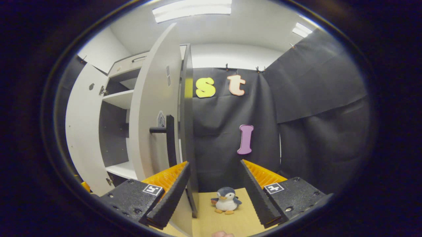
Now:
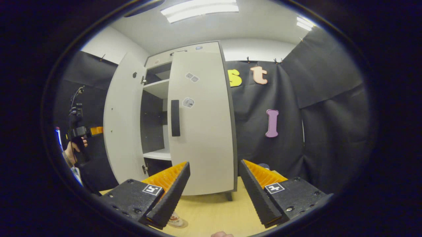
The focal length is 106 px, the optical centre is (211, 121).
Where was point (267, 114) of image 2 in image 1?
[240, 130]
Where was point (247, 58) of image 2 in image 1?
[226, 65]
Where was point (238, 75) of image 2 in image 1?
[212, 84]
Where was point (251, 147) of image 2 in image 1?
[220, 163]
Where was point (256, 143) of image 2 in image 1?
[226, 160]
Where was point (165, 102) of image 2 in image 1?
[128, 113]
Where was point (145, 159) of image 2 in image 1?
[108, 172]
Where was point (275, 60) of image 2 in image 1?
[257, 69]
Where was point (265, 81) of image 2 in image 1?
[242, 92]
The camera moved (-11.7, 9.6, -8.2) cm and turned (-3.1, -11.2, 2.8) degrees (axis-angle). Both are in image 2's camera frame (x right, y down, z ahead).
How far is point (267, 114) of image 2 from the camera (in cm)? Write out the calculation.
Match in image 1: (240, 130)
Lens distortion: too large to triangulate
Estimated depth ≈ 91.8 cm
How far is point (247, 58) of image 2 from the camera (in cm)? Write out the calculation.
Match in image 1: (226, 65)
Lens distortion: too large to triangulate
Estimated depth ≈ 104.1 cm
